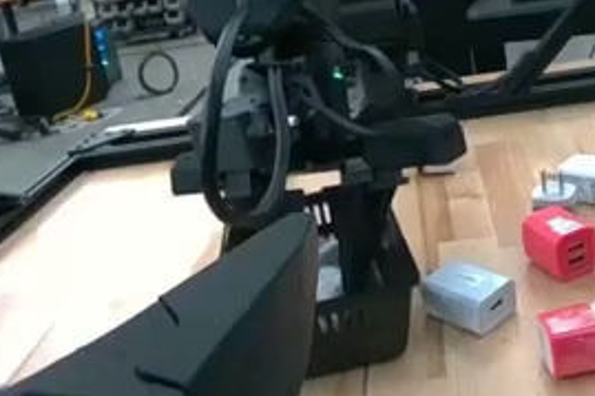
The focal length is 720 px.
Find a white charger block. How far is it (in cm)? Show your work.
Location: (467, 293)
Endpoints: (458, 325), (477, 269)
Size in the image = sqrt((477 - 458)^2 + (325 - 269)^2) = 59 px
Physical size ≈ 3.5 cm
Distance from the camera = focal length * physical size / size in the image = 720 * 3.5 / 59 = 42.7 cm
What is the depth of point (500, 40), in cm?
96.7
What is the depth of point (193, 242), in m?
0.588
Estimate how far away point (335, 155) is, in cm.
38.9
